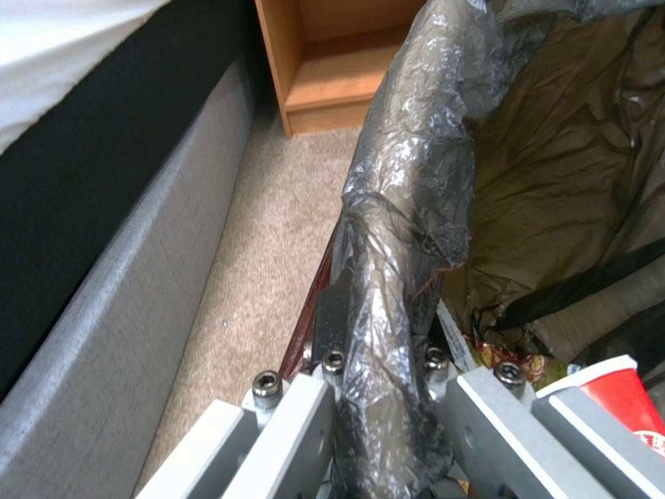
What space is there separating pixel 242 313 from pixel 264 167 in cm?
32.0

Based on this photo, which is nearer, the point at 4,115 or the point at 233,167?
the point at 4,115

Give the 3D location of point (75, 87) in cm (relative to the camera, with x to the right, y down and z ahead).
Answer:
(-31.5, -15.0, 43.9)

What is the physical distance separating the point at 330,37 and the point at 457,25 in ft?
3.267

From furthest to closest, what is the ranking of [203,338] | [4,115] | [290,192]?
[290,192]
[203,338]
[4,115]

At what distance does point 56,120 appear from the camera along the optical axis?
42.3 cm

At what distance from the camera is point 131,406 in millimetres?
491

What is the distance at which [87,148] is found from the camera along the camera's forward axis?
0.453 meters

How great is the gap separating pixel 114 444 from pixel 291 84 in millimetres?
718

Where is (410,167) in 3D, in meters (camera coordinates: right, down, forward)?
(0.028, -0.022, 0.127)

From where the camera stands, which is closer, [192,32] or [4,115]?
[4,115]

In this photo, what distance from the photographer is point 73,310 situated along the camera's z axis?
444mm

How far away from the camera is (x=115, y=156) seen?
0.485 meters

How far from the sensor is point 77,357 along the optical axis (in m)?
0.425

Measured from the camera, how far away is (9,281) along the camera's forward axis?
0.388 meters

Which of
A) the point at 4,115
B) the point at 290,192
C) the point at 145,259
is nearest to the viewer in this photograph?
the point at 4,115

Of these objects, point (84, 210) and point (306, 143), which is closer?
point (84, 210)

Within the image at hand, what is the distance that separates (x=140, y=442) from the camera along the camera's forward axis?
50.7cm

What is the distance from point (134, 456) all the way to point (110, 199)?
0.267 meters

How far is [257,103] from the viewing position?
37.65 inches

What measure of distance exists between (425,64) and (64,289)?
1.574 feet

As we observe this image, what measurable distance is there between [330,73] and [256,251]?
0.435m

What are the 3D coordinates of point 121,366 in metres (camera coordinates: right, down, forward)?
(-0.279, 0.116, 0.474)
